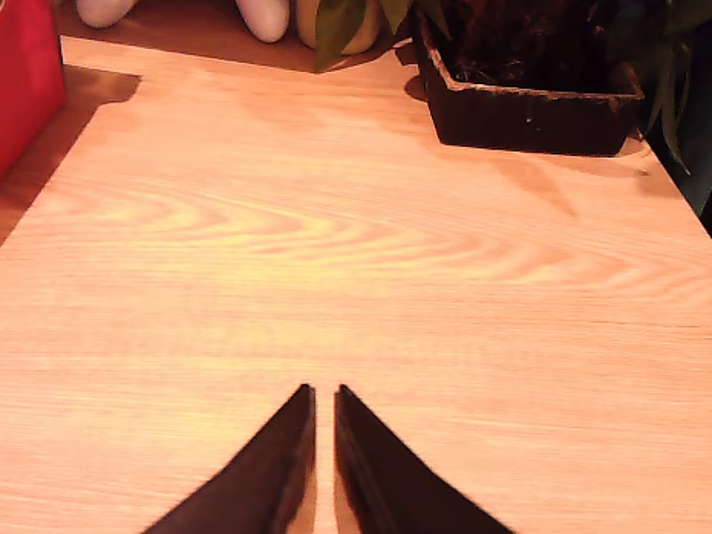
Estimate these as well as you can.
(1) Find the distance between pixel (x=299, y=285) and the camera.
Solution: Looks like 322 mm.
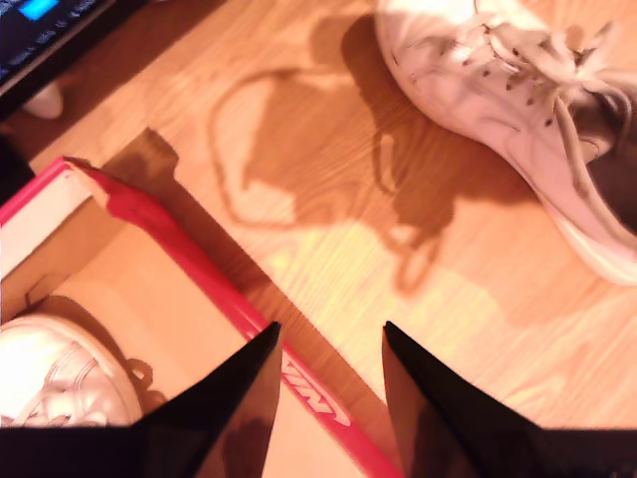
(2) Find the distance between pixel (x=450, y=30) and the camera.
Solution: Looks like 294 mm.
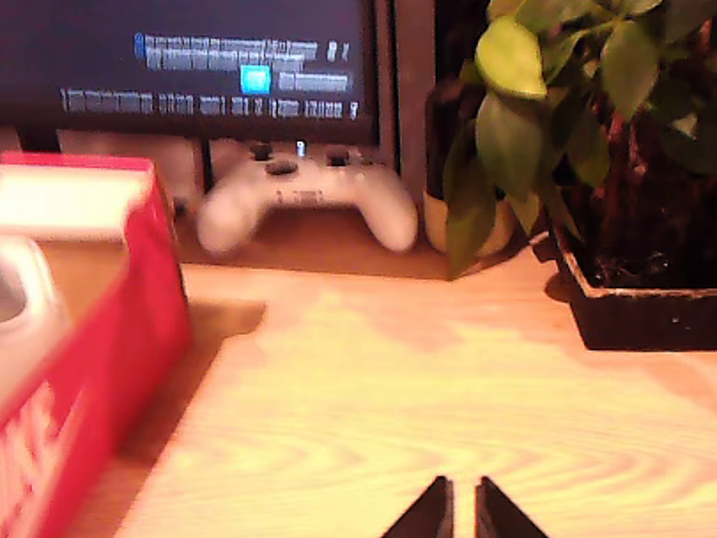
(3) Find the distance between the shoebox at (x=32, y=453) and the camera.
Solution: Looks like 331 mm.
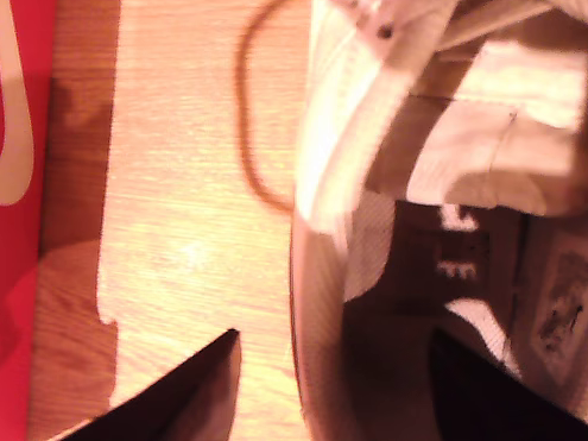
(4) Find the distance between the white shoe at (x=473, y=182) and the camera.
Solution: Looks like 130 mm.
